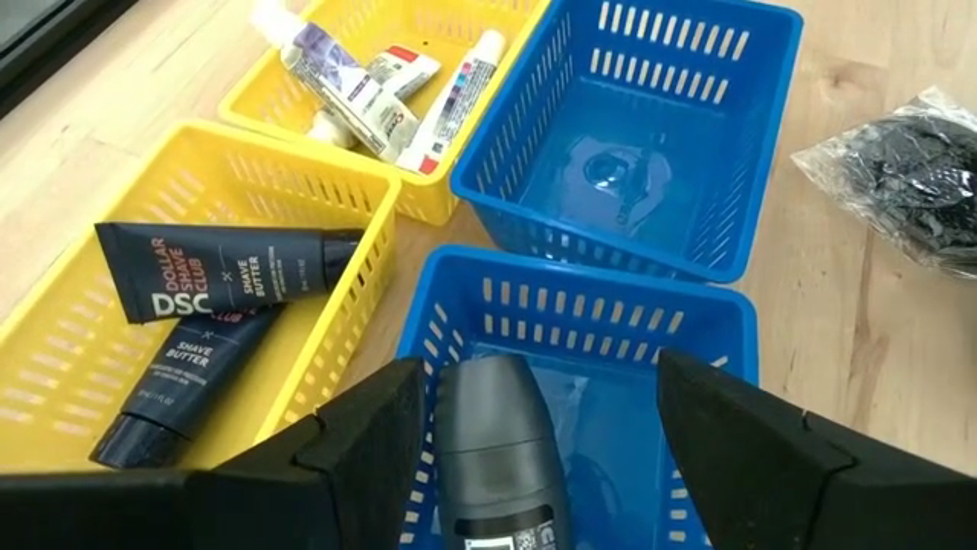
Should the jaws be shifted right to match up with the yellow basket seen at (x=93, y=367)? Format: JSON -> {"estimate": false}
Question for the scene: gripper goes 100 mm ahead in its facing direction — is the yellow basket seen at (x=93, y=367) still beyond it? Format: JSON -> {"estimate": false}
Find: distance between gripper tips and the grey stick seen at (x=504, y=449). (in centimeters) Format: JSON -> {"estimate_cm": 5.8}
